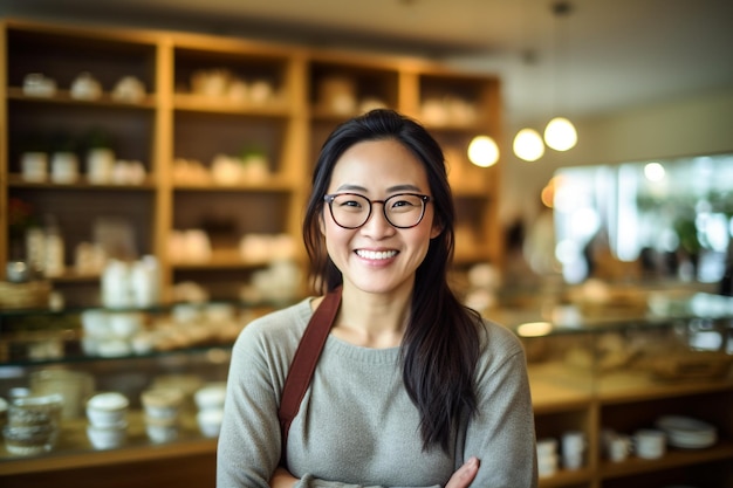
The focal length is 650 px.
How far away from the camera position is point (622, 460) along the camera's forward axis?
8.62ft

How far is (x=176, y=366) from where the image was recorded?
7.09ft

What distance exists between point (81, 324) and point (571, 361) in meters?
1.97

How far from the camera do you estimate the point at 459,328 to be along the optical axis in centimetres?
146

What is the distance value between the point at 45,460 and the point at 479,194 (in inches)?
176

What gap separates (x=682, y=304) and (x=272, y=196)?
3193 millimetres

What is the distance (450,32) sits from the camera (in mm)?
5332

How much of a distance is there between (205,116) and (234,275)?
127 cm

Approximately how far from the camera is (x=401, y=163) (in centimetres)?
139

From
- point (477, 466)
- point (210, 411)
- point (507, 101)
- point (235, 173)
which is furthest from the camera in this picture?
point (507, 101)

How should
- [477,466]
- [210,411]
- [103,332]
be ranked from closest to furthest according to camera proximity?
1. [477,466]
2. [210,411]
3. [103,332]

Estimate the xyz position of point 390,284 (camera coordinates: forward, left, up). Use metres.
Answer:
(1.39, -0.05, -0.09)

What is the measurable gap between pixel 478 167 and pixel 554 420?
344 cm

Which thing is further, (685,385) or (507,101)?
(507,101)

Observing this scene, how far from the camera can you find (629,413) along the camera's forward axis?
2896 mm

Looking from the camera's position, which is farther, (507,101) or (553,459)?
(507,101)

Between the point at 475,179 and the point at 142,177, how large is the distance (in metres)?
2.81

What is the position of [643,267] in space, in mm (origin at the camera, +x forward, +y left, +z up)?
(8031, -3444, -291)

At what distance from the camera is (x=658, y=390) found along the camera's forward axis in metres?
2.64

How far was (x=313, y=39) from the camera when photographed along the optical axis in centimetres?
551

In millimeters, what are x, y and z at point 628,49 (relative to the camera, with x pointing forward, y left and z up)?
(5703, -2312, 1717)

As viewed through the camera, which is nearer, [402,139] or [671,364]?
[402,139]

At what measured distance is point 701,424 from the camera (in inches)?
112
